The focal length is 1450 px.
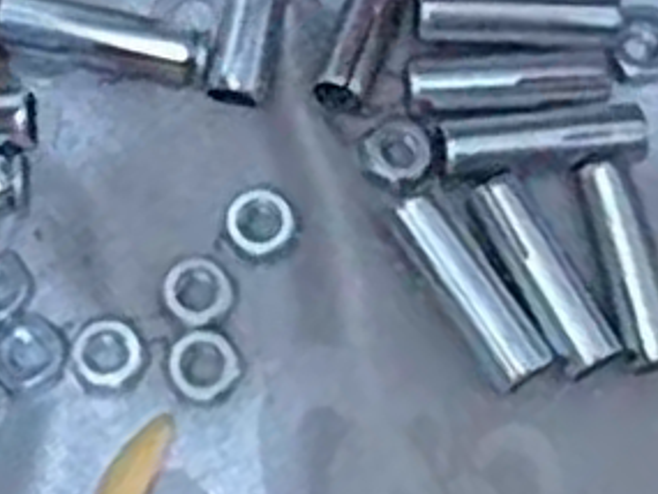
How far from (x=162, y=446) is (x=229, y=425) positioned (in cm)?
1.3

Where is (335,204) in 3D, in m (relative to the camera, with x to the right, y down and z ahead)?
(0.001, -0.008, 0.275)

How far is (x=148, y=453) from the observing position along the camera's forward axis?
0.26 meters

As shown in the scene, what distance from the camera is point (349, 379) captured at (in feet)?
0.86

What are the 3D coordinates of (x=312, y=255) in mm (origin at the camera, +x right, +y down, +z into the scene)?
(-3, 2, 272)

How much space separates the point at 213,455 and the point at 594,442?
0.07 m

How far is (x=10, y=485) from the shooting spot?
0.840ft

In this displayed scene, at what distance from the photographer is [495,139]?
274mm

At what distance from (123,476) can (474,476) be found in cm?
6.2

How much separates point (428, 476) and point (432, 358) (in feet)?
0.07

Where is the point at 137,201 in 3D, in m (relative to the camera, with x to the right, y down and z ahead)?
(-0.037, -0.009, 0.275)

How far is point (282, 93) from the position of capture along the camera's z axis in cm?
28.2

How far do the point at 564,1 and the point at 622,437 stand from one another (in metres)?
0.08

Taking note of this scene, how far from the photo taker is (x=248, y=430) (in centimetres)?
26.0

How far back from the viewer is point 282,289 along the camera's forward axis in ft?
0.88

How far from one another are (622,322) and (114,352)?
0.09 m

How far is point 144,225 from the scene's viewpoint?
0.898ft

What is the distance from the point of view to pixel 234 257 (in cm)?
27.0
